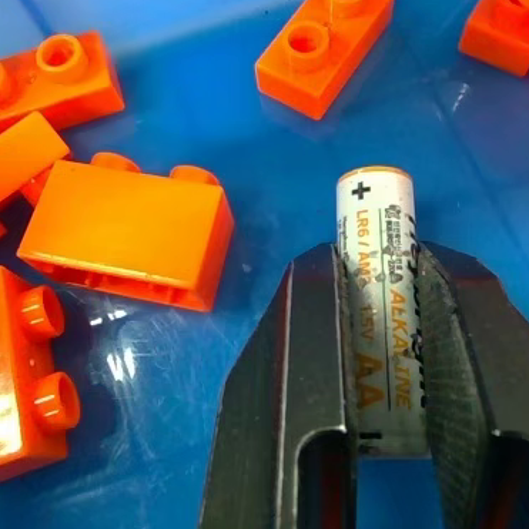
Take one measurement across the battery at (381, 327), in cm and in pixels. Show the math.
True size ≈ 4.9 cm
Edge pixels: (371, 166), (390, 458)
Size in the image = √((390 - 371)² + (458 - 166)²) = 293 px
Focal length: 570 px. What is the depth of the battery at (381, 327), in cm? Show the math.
Distance = focal length · true size / size in the image = 570 · 4.9 / 293 = 9.5 cm
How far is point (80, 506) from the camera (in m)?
0.102
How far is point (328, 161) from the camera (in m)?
0.128
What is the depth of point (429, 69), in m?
0.136
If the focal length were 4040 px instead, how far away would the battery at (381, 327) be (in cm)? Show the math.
Distance = focal length · true size / size in the image = 4040 · 4.9 / 293 = 67.6 cm
